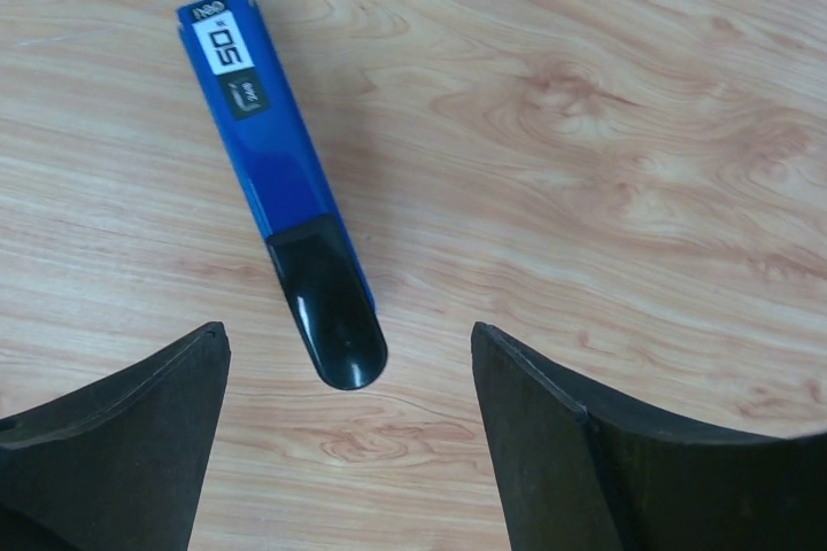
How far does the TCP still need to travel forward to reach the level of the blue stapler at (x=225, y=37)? 79 mm
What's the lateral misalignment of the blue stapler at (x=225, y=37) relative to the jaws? left by 35 mm
